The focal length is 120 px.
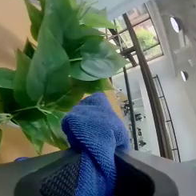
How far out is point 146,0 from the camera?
1.350m

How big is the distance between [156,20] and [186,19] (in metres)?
1.187

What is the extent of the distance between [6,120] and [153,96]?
96.6 cm

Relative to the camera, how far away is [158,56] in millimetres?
6255

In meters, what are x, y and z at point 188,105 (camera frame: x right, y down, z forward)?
(4.523, 0.435, 5.263)

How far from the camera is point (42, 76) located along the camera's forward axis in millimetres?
138

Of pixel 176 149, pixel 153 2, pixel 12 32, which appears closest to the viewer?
pixel 12 32

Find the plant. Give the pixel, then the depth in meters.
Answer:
(50, 66), 0.137 meters

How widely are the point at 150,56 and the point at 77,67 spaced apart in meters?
7.362

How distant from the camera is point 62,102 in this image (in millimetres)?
186

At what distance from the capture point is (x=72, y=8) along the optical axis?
13.1 centimetres

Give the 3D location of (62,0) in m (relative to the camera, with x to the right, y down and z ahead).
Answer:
(-0.044, -0.120, 0.119)

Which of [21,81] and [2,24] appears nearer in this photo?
[21,81]

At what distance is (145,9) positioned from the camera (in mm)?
4320

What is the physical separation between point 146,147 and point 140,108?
7.684 ft

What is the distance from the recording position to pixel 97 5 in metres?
1.500

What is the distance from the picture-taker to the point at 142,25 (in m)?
5.065

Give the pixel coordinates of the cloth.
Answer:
(90, 161)

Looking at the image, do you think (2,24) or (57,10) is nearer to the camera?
(57,10)
